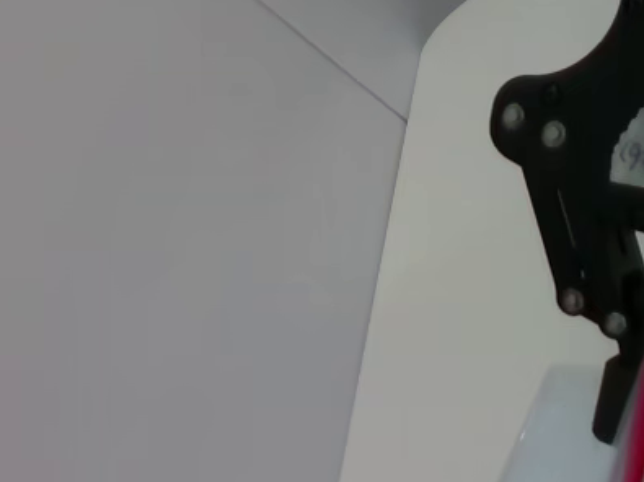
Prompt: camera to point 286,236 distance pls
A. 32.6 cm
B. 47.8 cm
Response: B. 47.8 cm

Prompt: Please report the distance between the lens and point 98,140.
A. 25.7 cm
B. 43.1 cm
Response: B. 43.1 cm

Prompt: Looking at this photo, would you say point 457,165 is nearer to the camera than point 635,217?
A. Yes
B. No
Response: B. No

